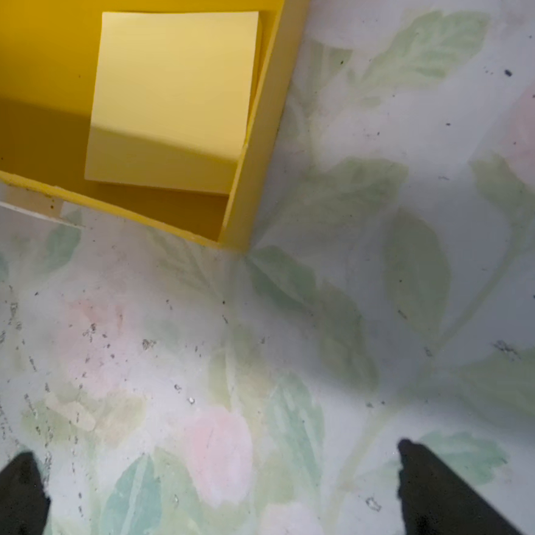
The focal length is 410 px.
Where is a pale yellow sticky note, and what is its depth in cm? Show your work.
Location: (174, 76)
Opposite edges: (162, 187), (181, 13)
Span in pixels = √((181 - 162)² + (187 - 13)²) = 175 px
Physical span ≈ 7.7 cm
Distance from the camera = focal length · physical span / span in pixels = 410 · 7.7 / 175 = 18.0 cm
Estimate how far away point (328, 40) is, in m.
0.192
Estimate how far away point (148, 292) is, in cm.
19.9
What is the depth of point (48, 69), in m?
0.224
